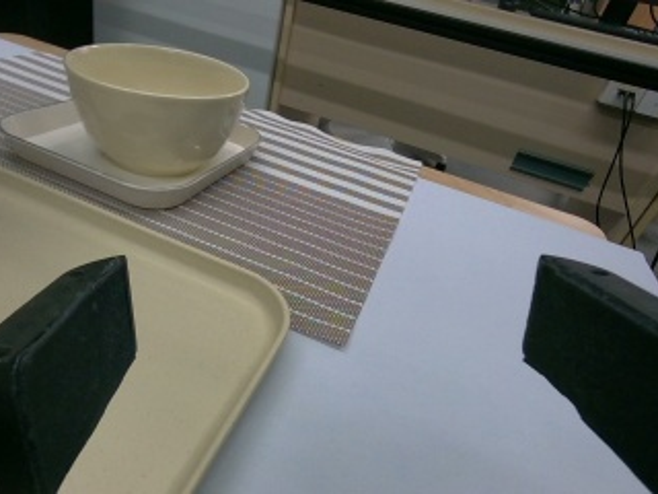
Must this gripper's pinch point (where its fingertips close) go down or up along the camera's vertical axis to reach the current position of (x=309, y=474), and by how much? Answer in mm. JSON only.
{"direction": "down", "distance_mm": 75}

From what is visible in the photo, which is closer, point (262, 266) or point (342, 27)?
point (262, 266)

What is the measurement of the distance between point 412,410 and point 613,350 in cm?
13.0

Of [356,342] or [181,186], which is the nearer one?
[356,342]

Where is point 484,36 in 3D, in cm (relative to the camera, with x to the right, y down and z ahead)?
(32.6, -44.6, 97.1)

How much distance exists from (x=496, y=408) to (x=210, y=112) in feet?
0.740

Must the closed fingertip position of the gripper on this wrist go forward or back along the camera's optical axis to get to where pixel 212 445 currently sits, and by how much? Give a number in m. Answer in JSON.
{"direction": "forward", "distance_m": 0.031}

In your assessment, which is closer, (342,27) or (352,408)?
(352,408)

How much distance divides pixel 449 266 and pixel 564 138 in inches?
47.12

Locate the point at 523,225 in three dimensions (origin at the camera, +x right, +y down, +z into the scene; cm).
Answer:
(16.0, -1.8, 38.5)

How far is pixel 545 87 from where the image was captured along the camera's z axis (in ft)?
4.121

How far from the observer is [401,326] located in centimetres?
23.9

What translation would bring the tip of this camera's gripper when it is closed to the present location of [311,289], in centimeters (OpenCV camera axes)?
(-0.9, 1.7, 13.4)

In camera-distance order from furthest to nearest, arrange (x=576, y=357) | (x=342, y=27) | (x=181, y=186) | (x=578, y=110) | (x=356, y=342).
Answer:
(x=342, y=27), (x=578, y=110), (x=181, y=186), (x=356, y=342), (x=576, y=357)

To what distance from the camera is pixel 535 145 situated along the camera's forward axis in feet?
4.393

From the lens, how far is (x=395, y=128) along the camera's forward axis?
1.449 metres

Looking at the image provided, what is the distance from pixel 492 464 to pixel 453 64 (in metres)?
1.304

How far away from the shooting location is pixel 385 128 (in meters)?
1.460

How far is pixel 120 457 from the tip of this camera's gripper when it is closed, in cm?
9.8

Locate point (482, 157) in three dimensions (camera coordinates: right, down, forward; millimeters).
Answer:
(464, -274, 1408)

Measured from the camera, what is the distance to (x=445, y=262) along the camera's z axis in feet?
0.999

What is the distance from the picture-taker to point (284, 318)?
0.661 ft

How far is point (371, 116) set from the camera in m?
1.454

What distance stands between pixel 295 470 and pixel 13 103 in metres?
0.379

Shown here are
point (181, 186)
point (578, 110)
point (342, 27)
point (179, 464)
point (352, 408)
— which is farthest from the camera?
point (342, 27)

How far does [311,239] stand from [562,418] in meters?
0.163

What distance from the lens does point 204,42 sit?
1469 mm
